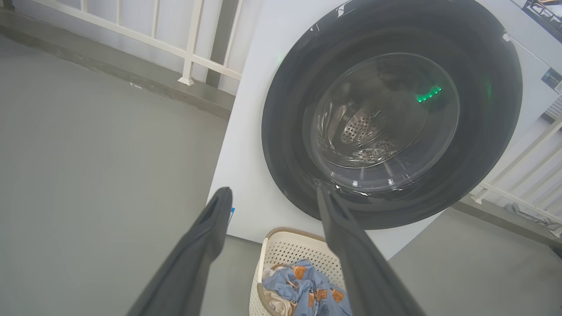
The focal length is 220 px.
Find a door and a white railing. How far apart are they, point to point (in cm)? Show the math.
Door: pixel (290, 131), depth ≈ 42.1 cm
White railing: pixel (189, 52), depth ≈ 105.8 cm
Gap across the image ≈ 64.3 cm
Depth gap = 105.8 − 42.1 = 63.7 cm
Distance = √(gap across the image² + depth gap²) = √(64.3² + 63.7²) = 90.5 cm
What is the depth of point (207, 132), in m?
1.016
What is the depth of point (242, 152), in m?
0.470
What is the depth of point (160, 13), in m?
0.987
